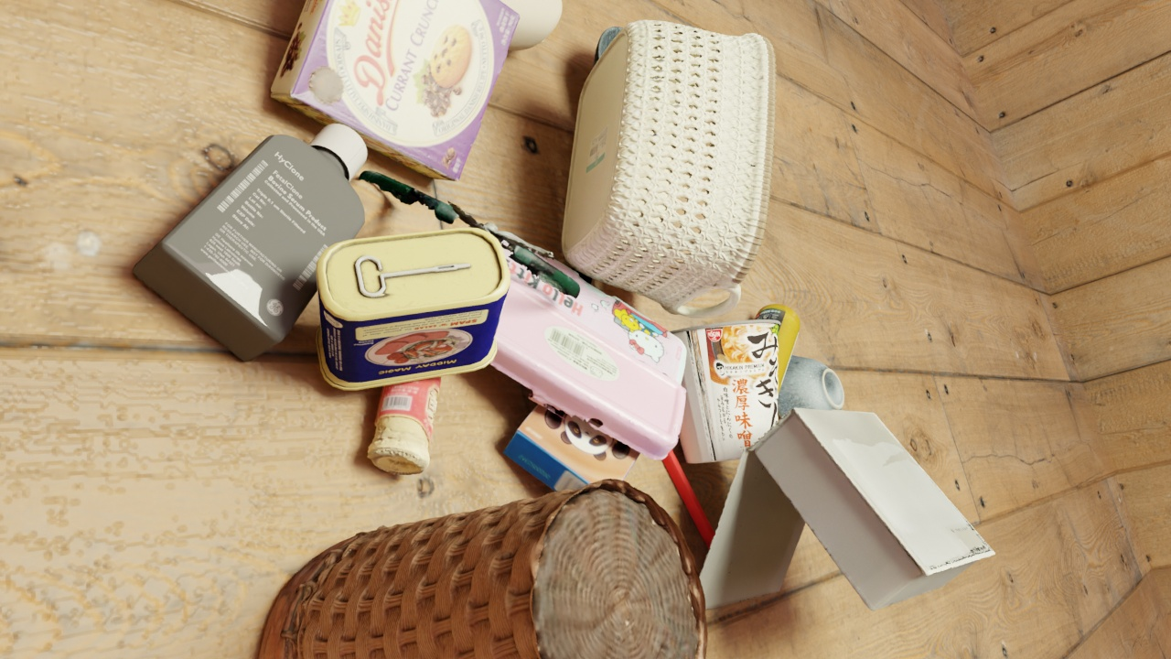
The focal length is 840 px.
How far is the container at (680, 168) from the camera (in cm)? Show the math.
Endpoints: (675, 22), (676, 315)
Physical size ~ 25.7 cm
Size in pixels = sqrt((676 - 675)**2 + (315 - 22)**2) = 293 px
Distance = focal length * physical size / size in pixels = 840 * 25.7 / 293 = 73.7 cm
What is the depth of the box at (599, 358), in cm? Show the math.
Endpoints: (502, 309), (684, 398)
Physical size ~ 16.3 cm
Size in pixels = sqrt((684 - 502)**2 + (398 - 309)**2) = 203 px
Distance = focal length * physical size / size in pixels = 840 * 16.3 / 203 = 67.4 cm
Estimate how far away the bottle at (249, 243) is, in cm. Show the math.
Endpoints: (186, 317), (364, 139)
Physical size ~ 16.0 cm
Size in pixels = sqrt((364 - 186)**2 + (317 - 139)**2) = 252 px
Distance = focal length * physical size / size in pixels = 840 * 16.0 / 252 = 53.3 cm
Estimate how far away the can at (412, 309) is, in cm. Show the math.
Endpoints: (316, 281), (510, 281)
Physical size ~ 12.0 cm
Size in pixels = 510 - 316 = 194 px
Distance = focal length * physical size / size in pixels = 840 * 12.0 / 194 = 52.0 cm
